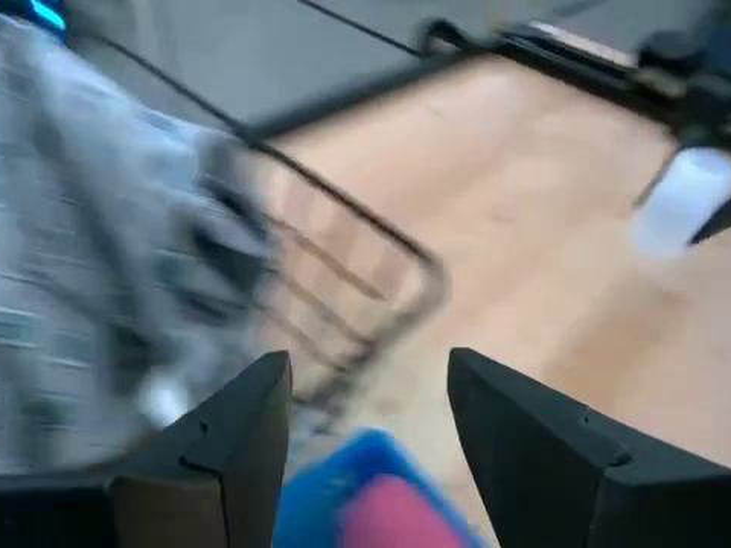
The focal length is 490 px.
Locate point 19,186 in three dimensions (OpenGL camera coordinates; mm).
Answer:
(-150, 38, -201)

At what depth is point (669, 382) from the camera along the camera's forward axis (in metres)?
0.33

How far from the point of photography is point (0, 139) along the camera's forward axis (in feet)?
0.68

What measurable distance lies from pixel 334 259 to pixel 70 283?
20.1 centimetres

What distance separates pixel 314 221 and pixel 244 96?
206.9cm

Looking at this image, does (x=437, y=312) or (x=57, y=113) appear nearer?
(x=57, y=113)

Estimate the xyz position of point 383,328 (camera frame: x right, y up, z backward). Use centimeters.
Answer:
(1.1, -3.6, -32.6)

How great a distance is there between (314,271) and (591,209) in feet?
0.89

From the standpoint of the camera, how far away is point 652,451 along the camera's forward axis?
6.4cm

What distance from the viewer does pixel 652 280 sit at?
1.328ft

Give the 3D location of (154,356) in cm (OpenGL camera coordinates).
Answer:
(-9.3, -3.6, -20.9)

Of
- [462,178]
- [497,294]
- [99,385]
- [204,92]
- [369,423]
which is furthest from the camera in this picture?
[204,92]

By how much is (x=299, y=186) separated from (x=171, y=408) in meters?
0.25

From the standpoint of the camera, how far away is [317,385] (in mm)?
286

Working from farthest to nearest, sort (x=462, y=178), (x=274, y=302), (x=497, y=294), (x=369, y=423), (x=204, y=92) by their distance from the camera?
(x=204, y=92), (x=462, y=178), (x=497, y=294), (x=274, y=302), (x=369, y=423)

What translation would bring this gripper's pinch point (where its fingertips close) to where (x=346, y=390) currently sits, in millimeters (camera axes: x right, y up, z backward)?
(-13, -48, -178)

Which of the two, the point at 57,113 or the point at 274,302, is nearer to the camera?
the point at 57,113

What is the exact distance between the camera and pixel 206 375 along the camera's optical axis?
23.0cm

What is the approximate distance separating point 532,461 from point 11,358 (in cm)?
18.2

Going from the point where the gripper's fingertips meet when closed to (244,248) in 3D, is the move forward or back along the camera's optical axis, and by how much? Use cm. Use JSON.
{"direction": "forward", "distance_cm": 11.2}

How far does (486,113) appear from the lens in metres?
0.56

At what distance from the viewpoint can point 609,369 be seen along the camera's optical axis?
13.14 inches

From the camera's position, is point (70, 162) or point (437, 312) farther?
point (437, 312)

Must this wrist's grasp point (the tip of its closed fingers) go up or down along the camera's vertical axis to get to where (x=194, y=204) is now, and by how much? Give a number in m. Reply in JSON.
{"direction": "up", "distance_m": 0.046}

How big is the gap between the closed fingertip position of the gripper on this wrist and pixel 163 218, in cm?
11.3

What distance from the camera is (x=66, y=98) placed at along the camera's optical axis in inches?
8.20

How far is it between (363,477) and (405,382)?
0.322ft
